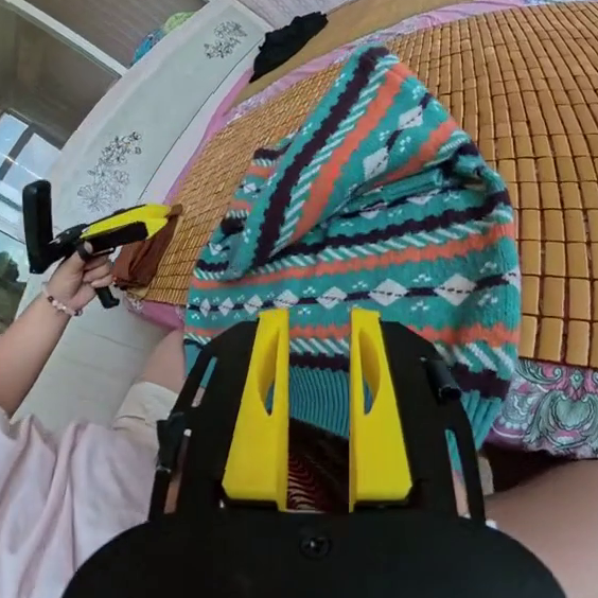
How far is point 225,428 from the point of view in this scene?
0.071 meters

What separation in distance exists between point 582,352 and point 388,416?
23.5 centimetres

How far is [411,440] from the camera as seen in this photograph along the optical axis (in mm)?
65

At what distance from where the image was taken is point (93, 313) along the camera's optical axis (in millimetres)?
1202

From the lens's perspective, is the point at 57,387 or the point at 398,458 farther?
the point at 57,387

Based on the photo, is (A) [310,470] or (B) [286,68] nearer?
(A) [310,470]

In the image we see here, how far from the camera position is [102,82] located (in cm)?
107.6

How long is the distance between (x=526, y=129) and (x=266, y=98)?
3.314 feet

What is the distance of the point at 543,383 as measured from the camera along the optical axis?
0.635 feet

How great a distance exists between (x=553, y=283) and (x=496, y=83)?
36.8cm

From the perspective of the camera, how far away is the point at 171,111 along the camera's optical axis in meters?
1.238

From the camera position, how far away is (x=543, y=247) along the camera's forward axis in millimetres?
230

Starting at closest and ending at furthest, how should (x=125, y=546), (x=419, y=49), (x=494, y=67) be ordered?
(x=125, y=546) → (x=494, y=67) → (x=419, y=49)

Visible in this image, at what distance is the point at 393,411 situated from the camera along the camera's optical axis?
0.073m

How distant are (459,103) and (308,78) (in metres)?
0.654

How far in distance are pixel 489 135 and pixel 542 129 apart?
0.074 metres

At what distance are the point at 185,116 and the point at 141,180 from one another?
0.405 metres

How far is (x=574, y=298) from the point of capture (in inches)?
7.64

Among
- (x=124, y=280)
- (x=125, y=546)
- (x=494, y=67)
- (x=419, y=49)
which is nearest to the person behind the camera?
(x=125, y=546)

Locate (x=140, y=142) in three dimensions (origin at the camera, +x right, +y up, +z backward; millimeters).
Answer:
(-736, 718, -1173)

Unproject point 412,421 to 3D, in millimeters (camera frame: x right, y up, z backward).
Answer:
(29, -32, -70)

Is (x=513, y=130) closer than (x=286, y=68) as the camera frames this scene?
Yes

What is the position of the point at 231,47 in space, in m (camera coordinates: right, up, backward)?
(-0.414, 1.462, -1.368)
